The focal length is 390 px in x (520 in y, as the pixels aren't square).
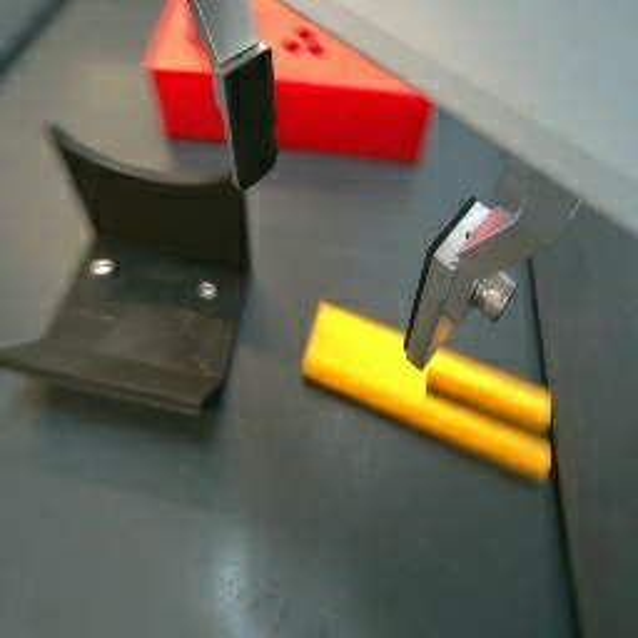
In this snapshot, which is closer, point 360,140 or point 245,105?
point 245,105

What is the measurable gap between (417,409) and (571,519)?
0.093 metres

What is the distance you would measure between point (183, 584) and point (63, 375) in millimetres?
104

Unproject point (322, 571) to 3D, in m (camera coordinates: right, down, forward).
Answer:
(0.006, 0.101, 0.206)

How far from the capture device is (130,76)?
0.384 metres

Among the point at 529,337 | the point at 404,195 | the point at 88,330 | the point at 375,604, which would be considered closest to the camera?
the point at 375,604

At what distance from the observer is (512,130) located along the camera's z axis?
0.065 meters

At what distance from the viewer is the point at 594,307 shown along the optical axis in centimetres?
24.8

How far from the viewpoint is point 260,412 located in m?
0.242

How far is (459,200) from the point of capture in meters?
0.331

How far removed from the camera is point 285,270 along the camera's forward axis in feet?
0.950

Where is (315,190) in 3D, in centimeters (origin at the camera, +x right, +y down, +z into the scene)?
(0.3, -8.1, 32.8)

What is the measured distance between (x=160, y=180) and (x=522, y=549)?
0.878ft

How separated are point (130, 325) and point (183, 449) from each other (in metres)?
0.074

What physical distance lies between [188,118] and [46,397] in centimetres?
19.9

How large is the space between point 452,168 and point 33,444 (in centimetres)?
35.2

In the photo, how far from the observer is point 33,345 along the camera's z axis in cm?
23.2

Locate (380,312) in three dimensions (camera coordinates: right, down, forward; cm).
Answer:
(4.9, -0.3, 27.8)

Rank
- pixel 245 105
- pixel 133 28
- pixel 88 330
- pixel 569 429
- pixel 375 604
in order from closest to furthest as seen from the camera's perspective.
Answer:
1. pixel 245 105
2. pixel 375 604
3. pixel 569 429
4. pixel 88 330
5. pixel 133 28

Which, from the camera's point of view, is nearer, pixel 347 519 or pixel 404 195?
pixel 347 519

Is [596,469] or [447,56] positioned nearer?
[447,56]

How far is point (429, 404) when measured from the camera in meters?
0.234

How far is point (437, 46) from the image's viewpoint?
6.7 centimetres
